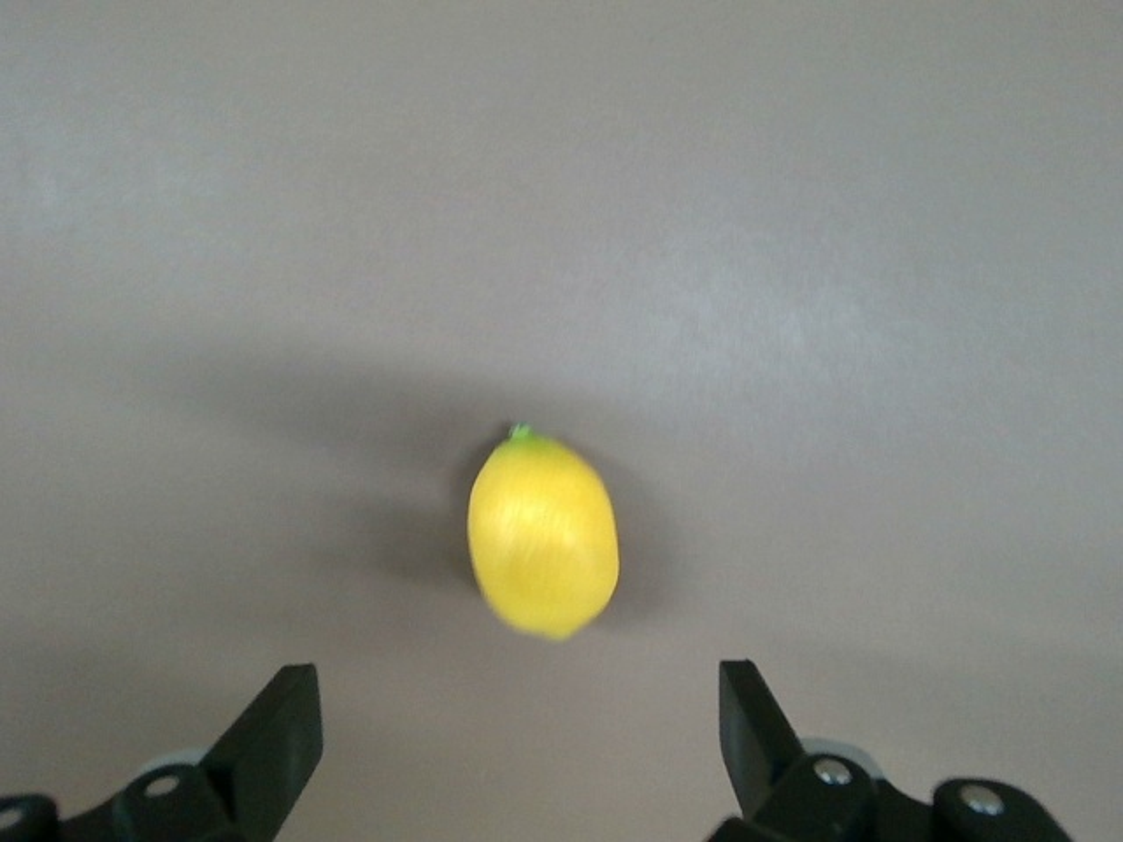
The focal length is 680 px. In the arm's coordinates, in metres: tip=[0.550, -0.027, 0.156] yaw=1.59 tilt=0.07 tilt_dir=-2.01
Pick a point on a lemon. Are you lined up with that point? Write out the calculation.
Lemon: at (544, 548)
Where the gripper would land: (551, 553)
Error right in the picture ≈ -0.003 m
Error up in the picture ≈ 0.002 m
Picture right, in the arm's axes = (cos(yaw), sin(yaw)) = (cos(1.59), sin(1.59)) = (-0.019, 1.000)
Picture up, in the arm's axes = (-sin(yaw), cos(yaw)) = (-1.000, -0.019)
Move = error right × picture right + error up × picture up = -0.003 × (-0.019, 1.000) + 0.002 × (-1.000, -0.019) = (-0.002, -0.003) m
Goal = tip + move = (0.550, -0.027) + (-0.002, -0.003) = (0.548, -0.030) m
Length of the move = √((-0.002)² + (-0.003)²) = 0.004 m
Lined up (within 0.02 m)? 0.004 < 0.02, so yes
